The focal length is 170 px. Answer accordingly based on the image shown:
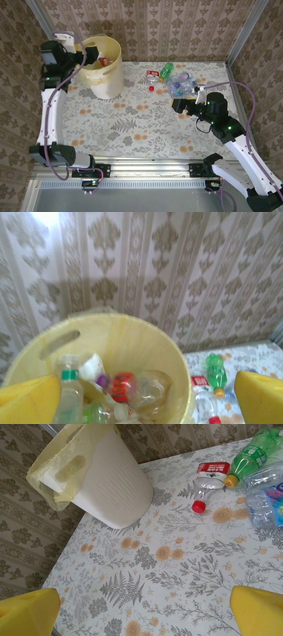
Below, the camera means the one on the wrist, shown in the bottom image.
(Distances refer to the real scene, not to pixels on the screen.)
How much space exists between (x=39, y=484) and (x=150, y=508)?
321mm

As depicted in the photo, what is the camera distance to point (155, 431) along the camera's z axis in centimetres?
61.2

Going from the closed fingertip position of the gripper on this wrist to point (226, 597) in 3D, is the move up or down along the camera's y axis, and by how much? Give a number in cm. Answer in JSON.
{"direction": "down", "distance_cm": 9.1}

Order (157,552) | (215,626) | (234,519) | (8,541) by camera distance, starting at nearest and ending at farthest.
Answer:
(215,626), (234,519), (157,552), (8,541)

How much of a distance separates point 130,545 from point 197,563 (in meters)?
0.223

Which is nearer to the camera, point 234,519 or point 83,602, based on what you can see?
point 234,519

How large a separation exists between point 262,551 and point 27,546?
0.805 m

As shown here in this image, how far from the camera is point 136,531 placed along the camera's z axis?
0.553 m

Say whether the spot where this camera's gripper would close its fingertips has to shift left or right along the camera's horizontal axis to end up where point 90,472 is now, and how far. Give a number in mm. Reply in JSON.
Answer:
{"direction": "left", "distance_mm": 126}

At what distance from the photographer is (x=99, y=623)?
450 mm

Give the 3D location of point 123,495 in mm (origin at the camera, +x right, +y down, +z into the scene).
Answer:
(-55, -99, 497)

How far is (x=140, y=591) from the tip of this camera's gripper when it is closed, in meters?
0.357

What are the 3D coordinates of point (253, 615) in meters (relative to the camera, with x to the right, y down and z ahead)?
(0.050, 0.039, 0.077)

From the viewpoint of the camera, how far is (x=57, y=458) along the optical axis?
0.366 metres

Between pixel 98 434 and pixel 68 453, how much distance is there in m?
0.084

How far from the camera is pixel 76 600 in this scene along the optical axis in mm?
545

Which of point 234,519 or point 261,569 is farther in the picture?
point 234,519

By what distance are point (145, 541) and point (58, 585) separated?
0.391m

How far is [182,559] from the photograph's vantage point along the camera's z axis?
0.413 meters

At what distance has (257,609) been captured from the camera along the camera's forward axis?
2.89 inches

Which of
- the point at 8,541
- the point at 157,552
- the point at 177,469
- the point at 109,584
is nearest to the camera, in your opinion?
the point at 157,552

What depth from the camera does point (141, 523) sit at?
0.561m

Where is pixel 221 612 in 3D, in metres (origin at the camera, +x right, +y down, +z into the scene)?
(0.143, 0.152, 0.312)

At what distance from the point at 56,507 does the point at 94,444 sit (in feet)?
0.682

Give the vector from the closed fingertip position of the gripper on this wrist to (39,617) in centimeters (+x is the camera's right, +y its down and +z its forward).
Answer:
(-4.8, 0.5, -1.5)

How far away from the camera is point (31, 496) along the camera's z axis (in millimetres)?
714

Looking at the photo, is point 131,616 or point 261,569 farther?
point 131,616
